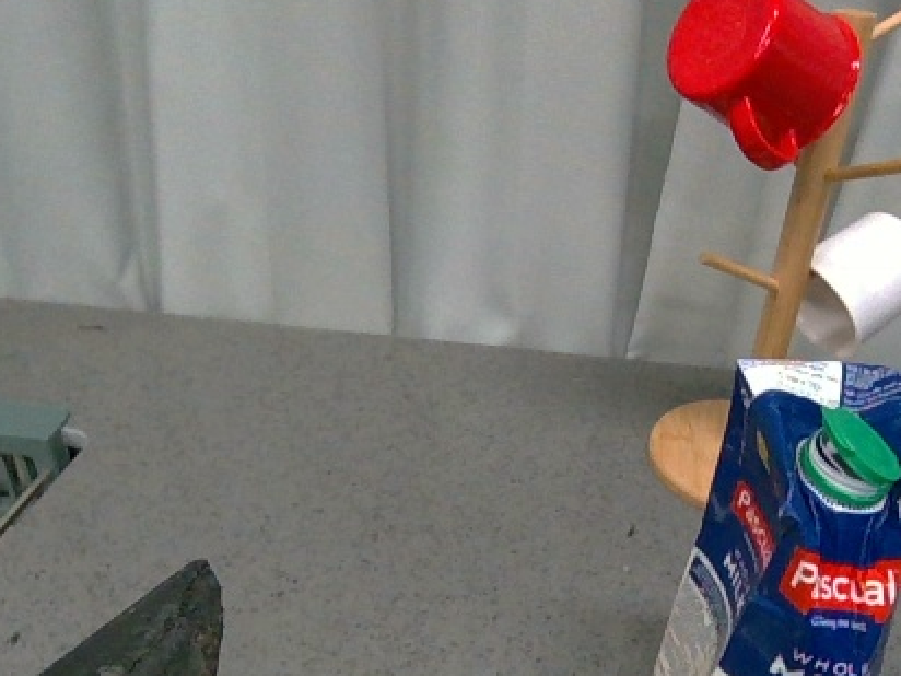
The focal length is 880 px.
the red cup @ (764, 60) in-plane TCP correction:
Right by 4.4 inches / up by 0.7 inches.
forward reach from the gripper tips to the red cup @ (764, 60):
13.7 inches.
